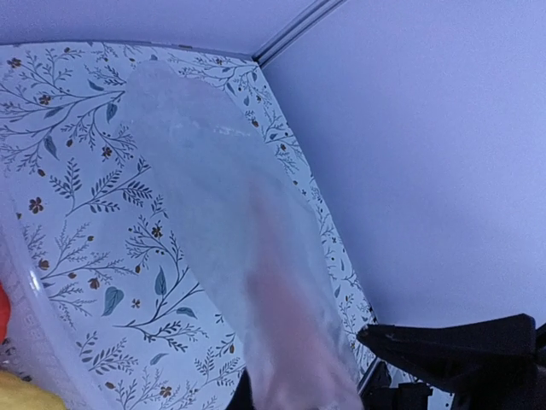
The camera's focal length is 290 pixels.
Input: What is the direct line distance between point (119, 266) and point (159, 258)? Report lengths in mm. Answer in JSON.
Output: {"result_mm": 50}
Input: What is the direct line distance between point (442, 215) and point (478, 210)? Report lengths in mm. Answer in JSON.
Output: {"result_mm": 75}
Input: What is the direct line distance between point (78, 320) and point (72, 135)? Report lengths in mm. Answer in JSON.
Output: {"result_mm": 204}
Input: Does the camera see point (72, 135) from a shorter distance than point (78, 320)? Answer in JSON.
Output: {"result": false}
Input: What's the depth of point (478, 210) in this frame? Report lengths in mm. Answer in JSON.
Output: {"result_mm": 456}
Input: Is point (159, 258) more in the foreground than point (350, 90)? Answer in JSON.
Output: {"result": true}
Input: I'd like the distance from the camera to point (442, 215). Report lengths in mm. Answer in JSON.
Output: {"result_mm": 504}
